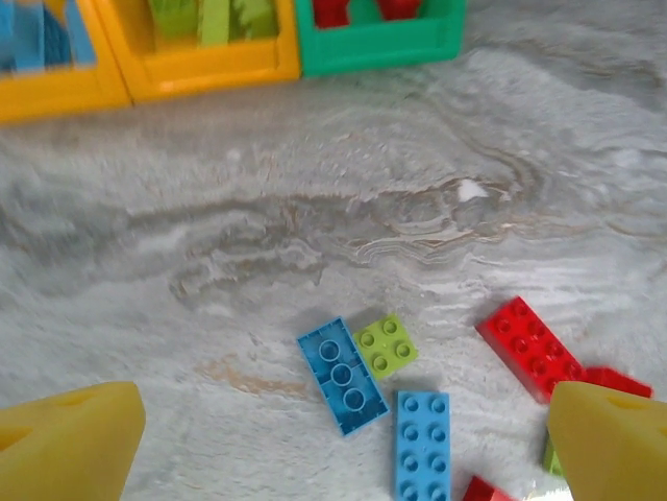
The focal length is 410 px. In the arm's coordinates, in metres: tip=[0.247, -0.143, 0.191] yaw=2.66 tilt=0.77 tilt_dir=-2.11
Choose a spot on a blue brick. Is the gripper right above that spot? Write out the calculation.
Blue brick: pixel (350, 391)
Where the gripper would land: (329, 393)
Gap right in the picture: about 0.013 m
Gap up in the picture: about 0.001 m
Picture right, in the arm's axes = (cos(yaw), sin(yaw)) = (cos(2.66), sin(2.66)) = (-0.886, 0.463)
Picture up, in the arm's axes = (-sin(yaw), cos(yaw)) = (-0.463, -0.886)
Move = gap right * picture right + gap up * picture up = 0.013 * (-0.886, 0.463) + 0.001 * (-0.463, -0.886) = (-0.012, 0.005) m
New position = tip + move = (0.247, -0.143) + (-0.012, 0.005) = (0.235, -0.138) m
Distance to move = sqrt((-0.012)^2 + 0.005^2) = 0.013 m
Lined up (within 0.02 m)? 0.013 < 0.02, so yes
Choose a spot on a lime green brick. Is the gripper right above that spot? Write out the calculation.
Lime green brick: pixel (388, 350)
Where the gripper would land: (329, 393)
Gap right in the picture: about 0.036 m
Gap up in the picture: about 0.026 m
Picture right, in the arm's axes = (cos(yaw), sin(yaw)) = (cos(2.66), sin(2.66)) = (-0.886, 0.463)
Picture up, in the arm's axes = (-sin(yaw), cos(yaw)) = (-0.463, -0.886)
Move = gap right * picture right + gap up * picture up = 0.036 * (-0.886, 0.463) + 0.026 * (-0.463, -0.886) = (-0.044, -0.006) m
New position = tip + move = (0.247, -0.143) + (-0.044, -0.006) = (0.203, -0.149) m
Distance to move = sqrt((-0.044)^2 + (-0.006)^2) = 0.044 m
Lined up (within 0.02 m)? 0.044 >= 0.02, so no
